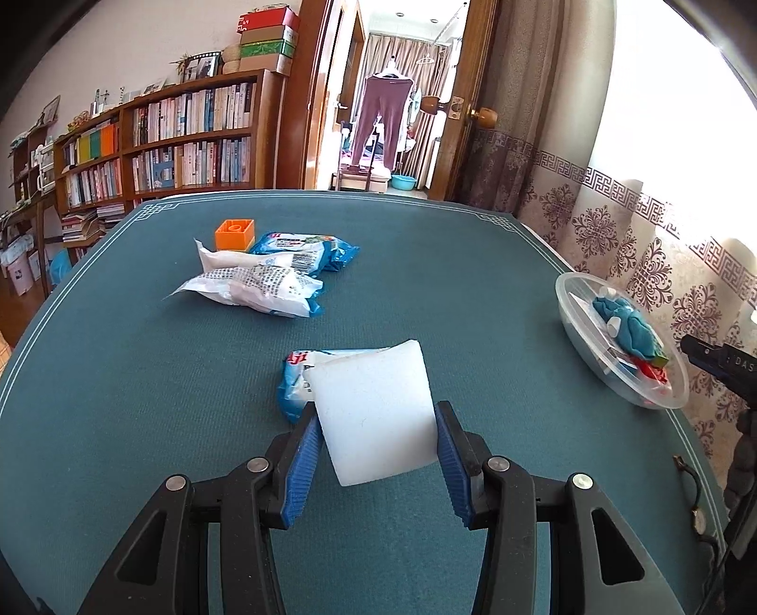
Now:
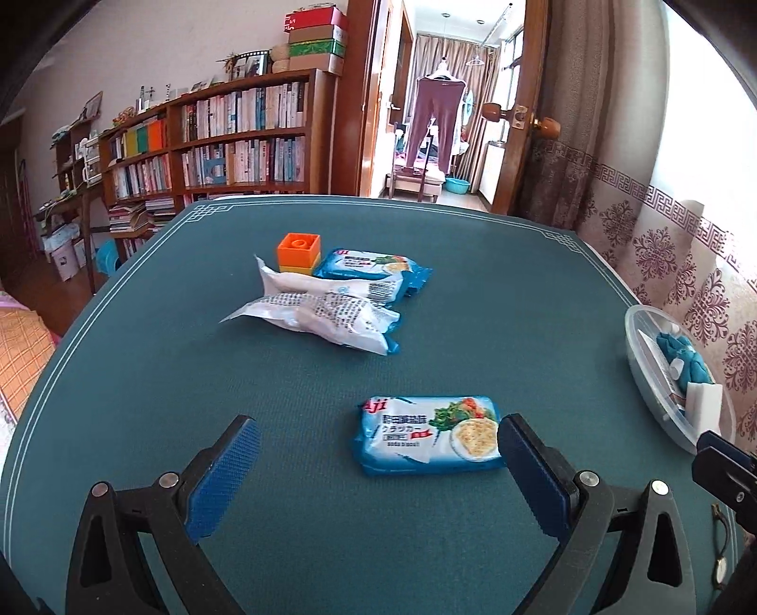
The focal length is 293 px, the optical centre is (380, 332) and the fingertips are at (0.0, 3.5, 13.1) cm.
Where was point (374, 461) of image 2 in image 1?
[296, 408]
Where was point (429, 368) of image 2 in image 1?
[354, 329]
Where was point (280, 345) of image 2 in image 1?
[217, 318]
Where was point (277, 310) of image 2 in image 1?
[212, 283]
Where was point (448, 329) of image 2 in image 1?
[373, 296]
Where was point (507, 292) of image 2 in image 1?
[435, 265]
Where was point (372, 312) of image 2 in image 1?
[296, 279]
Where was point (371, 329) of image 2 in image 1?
[293, 292]
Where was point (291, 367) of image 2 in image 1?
[225, 335]
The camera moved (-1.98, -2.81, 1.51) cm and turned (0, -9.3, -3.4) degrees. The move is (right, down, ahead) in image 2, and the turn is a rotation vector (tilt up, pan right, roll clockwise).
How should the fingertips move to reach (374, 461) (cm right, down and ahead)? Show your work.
In image 1: (296, 408)
Lens distortion: too large to triangulate
Estimated depth ≈ 14.1 cm
Right of the camera ≈ -0.3 cm
Down from the camera ≈ 6.7 cm
From the fingertips = (right, down, depth) − fingertips = (-0.3, 6.7, 14.1) − (0.0, 3.5, 13.1) = (-0.3, 3.2, 1.0) cm
Between the fingers? no
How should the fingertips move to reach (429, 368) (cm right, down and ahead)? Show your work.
In image 1: (354, 329)
Lens distortion: small
With the camera's turn undone = (354, 329) rotated by (0, 9.3, 3.4) degrees = (402, 329)
Shift in y = 329 − 368 = -39 px
Pixels from centre = 329 − 332 = -3 px
Depth = (focal length × move down − pixels from centre × move ahead) ÷ shift = (293 × (-2.81) − (-3) × 1.51) ÷ (-39) = (-823.33 − (-4.53)) ÷ (-39) = -818.8 ÷ (-39) = 21.0 cm
Right of the camera = (x − centre x) × depth ÷ focal length = (429 − 380) × 21.0 ÷ 293 = 3.5 cm
Down from the camera = (y − centre y) × depth ÷ focal length = (368 − 332) × 21.0 ÷ 293 = 2.6 cm
From the fingertips = (right, down, depth) − fingertips = (3.5, 2.6, 21.0) − (0.0, 3.5, 13.1) = (3.5, -0.9, 7.9) cm
Between the fingers? no
